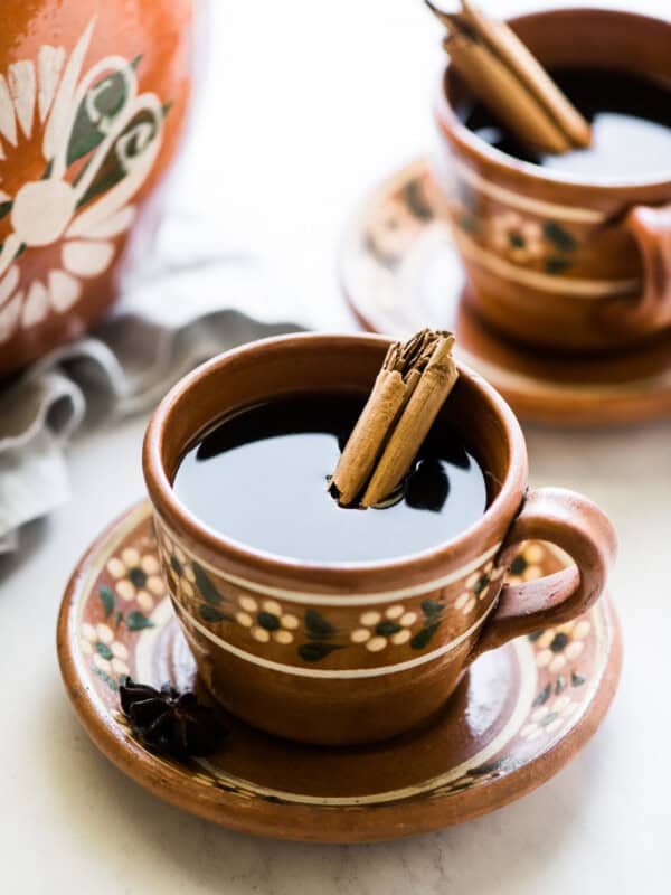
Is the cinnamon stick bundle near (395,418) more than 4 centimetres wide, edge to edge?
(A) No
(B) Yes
A

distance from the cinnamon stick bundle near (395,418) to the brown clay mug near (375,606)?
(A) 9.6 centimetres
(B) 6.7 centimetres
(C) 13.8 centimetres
B

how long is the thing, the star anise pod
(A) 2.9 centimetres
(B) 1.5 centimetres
A

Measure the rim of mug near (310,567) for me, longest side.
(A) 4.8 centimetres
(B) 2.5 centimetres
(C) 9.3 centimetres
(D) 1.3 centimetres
C

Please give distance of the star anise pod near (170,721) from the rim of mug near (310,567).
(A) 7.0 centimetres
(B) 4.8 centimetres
A

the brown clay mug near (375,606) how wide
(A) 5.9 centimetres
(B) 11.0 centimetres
B

